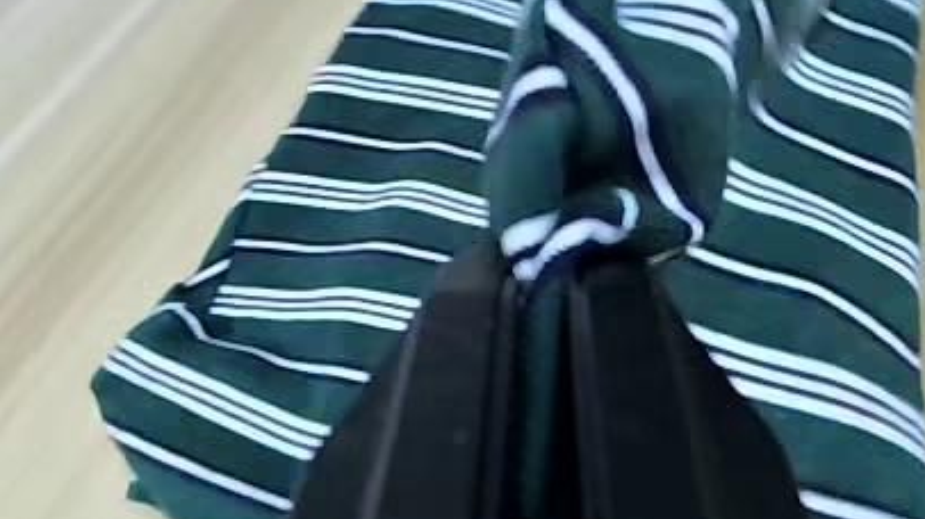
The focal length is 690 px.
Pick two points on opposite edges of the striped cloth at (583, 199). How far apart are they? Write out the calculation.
True size: about 19.5 cm
Edges: (228, 216), (915, 184)
Size in the image = sqrt((915 - 228)^2 + (216 - 184)^2) = 688 px
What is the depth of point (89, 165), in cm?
29.6
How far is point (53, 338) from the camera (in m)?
0.24
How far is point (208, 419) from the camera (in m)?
0.18
